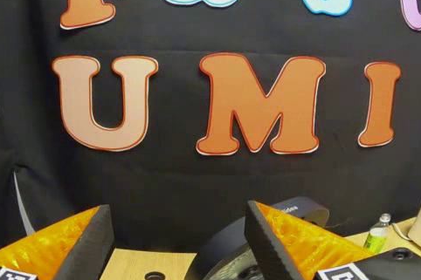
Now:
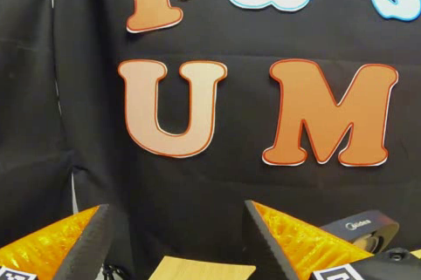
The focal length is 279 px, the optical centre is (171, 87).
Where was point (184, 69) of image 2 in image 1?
[117, 64]
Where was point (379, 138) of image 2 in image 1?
[309, 126]
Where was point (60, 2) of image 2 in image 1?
out of view
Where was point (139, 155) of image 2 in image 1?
[77, 151]
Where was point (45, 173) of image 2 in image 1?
out of view
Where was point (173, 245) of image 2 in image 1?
[119, 237]
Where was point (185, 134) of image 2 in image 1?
[120, 128]
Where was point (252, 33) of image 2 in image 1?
[183, 28]
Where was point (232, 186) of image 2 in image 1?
[170, 177]
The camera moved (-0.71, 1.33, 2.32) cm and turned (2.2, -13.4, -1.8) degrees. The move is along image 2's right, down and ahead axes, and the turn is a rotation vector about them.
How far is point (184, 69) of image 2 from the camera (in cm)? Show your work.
Match in image 1: (117, 64)
Lens distortion: small
With the camera's turn undone = (117, 64) rotated by (-2.2, 13.4, 1.8) degrees = (184, 74)
Parallax in y = 74 - 69 = 5 px, too small to triangulate
Estimated depth ~ 80.9 cm
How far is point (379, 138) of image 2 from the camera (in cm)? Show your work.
Match in image 1: (309, 126)
Lens distortion: too large to triangulate
Estimated depth ~ 60.8 cm
